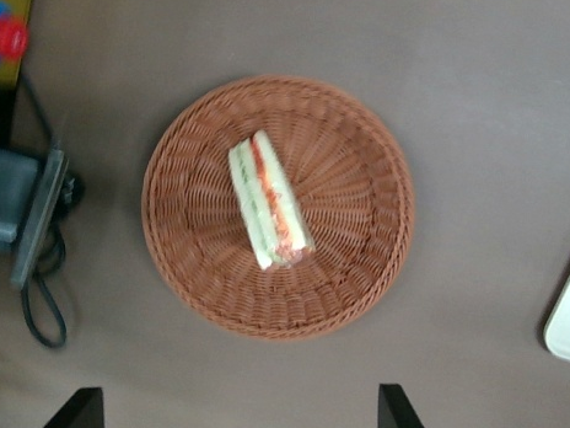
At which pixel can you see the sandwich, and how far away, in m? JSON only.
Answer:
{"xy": [269, 201], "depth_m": 0.476}

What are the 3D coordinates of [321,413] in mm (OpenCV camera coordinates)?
(49, 265, 639)

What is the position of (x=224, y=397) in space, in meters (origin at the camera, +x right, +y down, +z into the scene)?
(-0.079, 0.242, 0.640)

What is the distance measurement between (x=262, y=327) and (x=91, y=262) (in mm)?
228

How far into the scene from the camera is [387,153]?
0.495 metres

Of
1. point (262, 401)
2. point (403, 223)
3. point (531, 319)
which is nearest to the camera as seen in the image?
point (403, 223)

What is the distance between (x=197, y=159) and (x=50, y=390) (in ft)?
1.230

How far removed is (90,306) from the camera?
618mm

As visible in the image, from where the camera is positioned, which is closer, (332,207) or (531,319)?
(332,207)

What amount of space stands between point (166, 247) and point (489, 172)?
0.384 m

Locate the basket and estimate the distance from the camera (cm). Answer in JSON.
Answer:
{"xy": [189, 267], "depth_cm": 55.8}

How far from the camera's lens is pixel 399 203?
1.673ft

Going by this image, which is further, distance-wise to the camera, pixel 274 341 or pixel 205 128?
pixel 274 341

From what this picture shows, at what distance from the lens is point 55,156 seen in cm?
49.6

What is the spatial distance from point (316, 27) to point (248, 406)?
0.484 metres

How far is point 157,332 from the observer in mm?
622

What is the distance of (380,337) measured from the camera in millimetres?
608

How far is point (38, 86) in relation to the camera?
1.816ft

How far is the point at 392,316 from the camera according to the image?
60.0cm
